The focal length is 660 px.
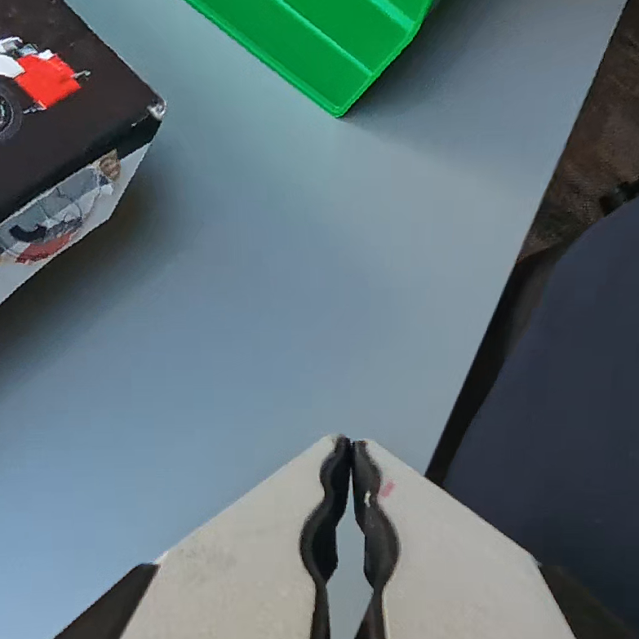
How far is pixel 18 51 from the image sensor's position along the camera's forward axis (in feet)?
0.704

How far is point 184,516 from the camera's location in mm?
238

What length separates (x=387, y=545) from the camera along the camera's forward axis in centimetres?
9.8

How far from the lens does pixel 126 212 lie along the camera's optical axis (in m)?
0.284

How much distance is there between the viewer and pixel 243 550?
0.093m

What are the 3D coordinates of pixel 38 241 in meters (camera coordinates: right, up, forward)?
(-0.079, 0.017, 0.205)

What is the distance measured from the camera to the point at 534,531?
0.200m

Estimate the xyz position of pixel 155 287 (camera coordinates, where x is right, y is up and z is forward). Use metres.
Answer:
(-0.062, 0.007, 0.274)

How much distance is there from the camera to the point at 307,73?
324 millimetres

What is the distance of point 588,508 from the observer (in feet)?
0.609

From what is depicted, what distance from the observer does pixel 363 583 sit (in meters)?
0.243
